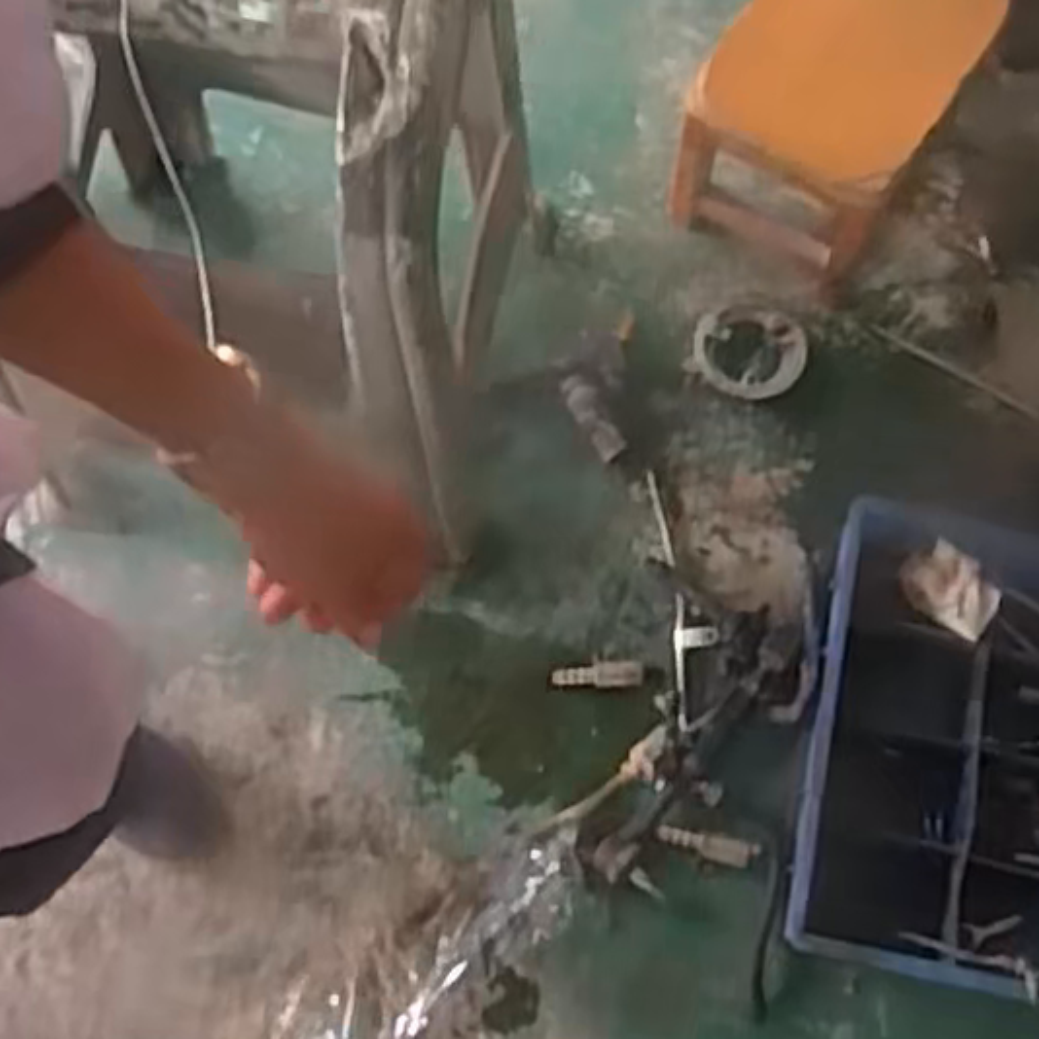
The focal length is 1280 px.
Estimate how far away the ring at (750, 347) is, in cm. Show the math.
Opposite edges: (691, 352), (809, 352)
Real span ≈ 13.1 cm
Apparent span = 809 - 691 = 118 px
Distance from the camera = focal length × real span / apparent span = 1280 × 13.1 / 118 = 142.1 cm
